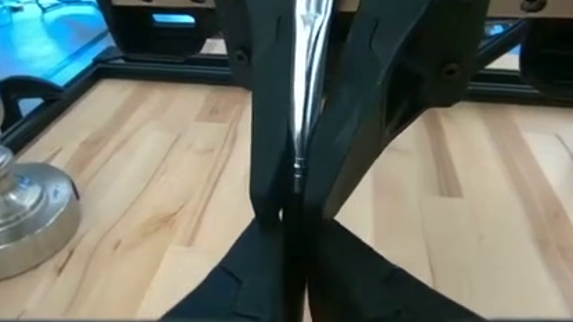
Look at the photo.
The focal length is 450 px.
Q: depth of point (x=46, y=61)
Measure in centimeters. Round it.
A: 290cm or so.
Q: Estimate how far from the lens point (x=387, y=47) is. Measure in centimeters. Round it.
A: Roughly 10cm.
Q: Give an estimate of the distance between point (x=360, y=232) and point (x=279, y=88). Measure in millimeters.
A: Just about 326mm.
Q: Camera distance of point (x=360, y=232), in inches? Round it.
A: 16in, roughly.
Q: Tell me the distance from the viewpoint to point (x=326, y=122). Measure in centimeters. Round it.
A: 9cm from the camera.
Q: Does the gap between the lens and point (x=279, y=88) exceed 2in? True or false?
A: True
